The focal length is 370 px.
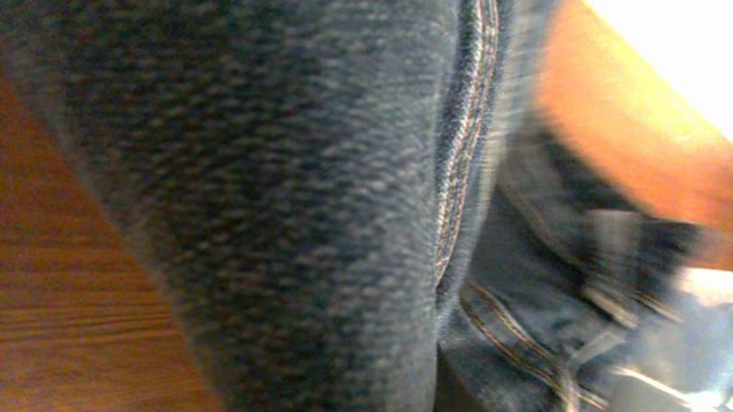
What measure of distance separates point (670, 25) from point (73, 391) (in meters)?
0.496

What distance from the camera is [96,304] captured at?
133 mm

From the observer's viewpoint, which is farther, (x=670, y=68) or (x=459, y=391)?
(x=670, y=68)

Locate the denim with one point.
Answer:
(344, 206)

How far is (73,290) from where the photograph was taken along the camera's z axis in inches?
5.07

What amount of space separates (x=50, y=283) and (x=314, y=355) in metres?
0.116

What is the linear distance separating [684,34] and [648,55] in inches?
1.46

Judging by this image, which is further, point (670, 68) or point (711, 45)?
point (670, 68)

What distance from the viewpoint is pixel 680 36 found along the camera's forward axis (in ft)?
1.158

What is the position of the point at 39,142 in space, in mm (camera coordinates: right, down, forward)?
(-107, -21, 120)

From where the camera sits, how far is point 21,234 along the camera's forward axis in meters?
0.120

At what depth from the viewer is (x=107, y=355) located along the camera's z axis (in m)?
0.136

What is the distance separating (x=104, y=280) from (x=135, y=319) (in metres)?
0.019

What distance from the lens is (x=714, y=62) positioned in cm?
39.2

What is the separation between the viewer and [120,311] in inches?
5.40

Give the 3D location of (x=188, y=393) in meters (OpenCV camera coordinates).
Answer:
(-0.075, 0.078, 0.154)

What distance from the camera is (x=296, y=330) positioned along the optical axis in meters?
0.065
